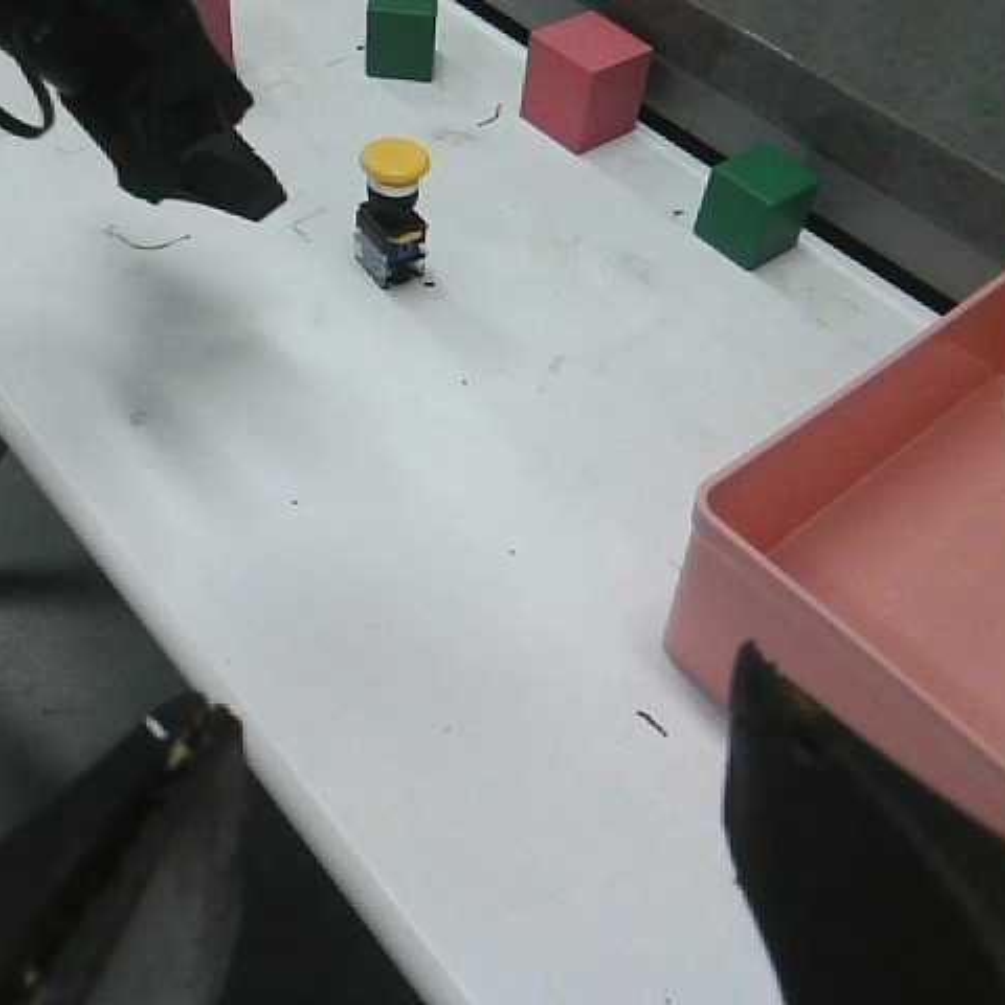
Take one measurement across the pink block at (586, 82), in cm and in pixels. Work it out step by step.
Actual span ≈ 8.1 cm
Edge pixels: (526, 72), (644, 92)
Apparent span = √((644 − 526)² + (92 − 72)²) = 120 px
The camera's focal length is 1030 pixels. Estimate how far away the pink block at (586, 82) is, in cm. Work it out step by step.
Depth = focal length × actual span ÷ apparent span = 1030 × 8.1 ÷ 120 = 69.5 cm
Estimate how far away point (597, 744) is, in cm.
43.6
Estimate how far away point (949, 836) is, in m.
0.079
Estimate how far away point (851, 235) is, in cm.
65.9
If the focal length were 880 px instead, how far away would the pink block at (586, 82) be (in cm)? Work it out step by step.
Depth = focal length × actual span ÷ apparent span = 880 × 8.1 ÷ 120 = 59.4 cm
